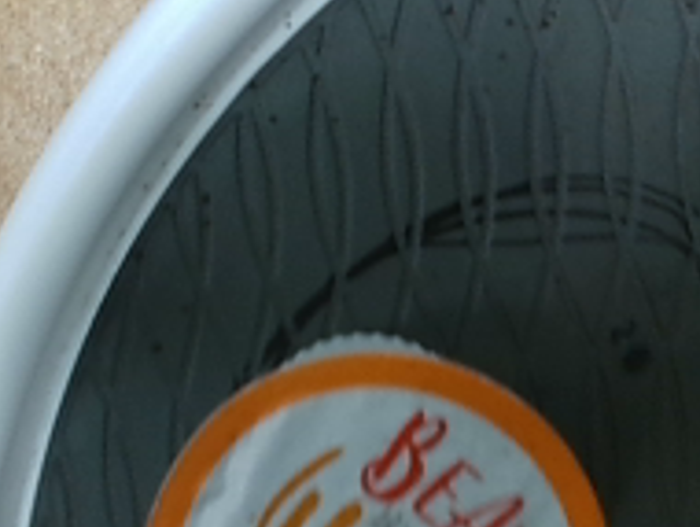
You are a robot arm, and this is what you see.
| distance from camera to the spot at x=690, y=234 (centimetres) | 15.8 |
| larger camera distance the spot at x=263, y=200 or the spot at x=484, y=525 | spot at x=263, y=200 |
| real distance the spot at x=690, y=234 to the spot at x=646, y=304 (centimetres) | 1.1 |
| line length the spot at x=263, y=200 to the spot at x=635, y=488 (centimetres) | 6.8 |
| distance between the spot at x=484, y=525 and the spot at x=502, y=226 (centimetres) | 5.2 |
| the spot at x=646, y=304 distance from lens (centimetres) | 16.0 |
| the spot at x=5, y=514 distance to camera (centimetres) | 16.1 |
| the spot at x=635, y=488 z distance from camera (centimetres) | 16.4 |
